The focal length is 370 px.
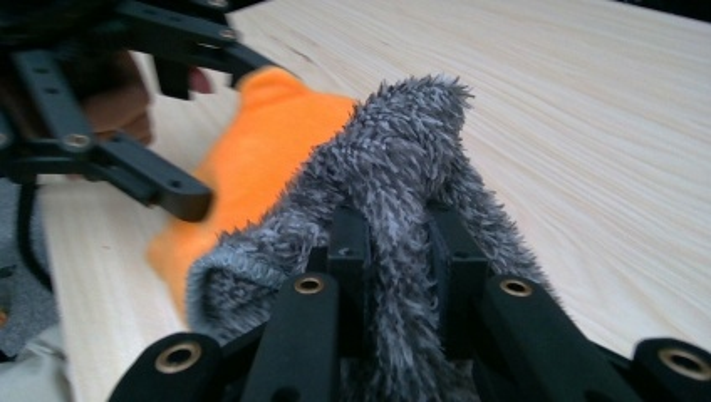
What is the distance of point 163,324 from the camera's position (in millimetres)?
196

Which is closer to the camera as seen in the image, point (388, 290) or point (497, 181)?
point (388, 290)

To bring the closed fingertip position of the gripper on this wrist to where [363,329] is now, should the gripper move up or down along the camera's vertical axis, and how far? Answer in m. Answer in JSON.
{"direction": "down", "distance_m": 0.019}

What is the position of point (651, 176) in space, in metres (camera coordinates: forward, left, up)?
(0.239, -0.196, 0.016)

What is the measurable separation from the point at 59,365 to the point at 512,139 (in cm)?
38.5

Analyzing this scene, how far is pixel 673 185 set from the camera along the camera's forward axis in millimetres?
233

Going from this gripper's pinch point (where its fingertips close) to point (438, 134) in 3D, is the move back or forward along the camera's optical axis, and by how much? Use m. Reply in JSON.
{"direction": "back", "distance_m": 0.019}

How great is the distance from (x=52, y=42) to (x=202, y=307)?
132 mm

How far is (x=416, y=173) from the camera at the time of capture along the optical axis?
91 mm

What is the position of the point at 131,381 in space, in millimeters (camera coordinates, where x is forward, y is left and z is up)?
(51, 31, -25)

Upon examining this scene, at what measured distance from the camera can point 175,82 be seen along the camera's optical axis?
0.639 feet

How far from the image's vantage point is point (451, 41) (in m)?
0.389

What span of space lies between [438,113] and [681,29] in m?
0.443

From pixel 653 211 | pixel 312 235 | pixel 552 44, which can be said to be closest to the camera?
pixel 312 235

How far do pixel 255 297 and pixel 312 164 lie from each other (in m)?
0.038

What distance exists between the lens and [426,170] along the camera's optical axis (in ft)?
0.304

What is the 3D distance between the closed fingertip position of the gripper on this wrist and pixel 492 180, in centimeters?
16.2

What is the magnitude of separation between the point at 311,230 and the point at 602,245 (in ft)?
0.630

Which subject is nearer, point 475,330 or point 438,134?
point 475,330

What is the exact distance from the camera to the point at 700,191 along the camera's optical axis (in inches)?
8.97

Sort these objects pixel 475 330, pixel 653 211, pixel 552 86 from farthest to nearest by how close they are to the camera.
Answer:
1. pixel 552 86
2. pixel 653 211
3. pixel 475 330

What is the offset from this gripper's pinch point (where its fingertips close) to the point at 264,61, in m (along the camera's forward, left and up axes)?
(0.056, 0.051, 0.071)

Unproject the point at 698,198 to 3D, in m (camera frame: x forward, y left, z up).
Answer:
(0.224, -0.212, 0.001)

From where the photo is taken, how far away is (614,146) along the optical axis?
0.261 m

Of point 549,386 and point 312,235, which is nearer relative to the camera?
point 549,386

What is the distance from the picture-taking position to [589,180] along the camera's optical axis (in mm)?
242

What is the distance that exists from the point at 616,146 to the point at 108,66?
32.0 cm
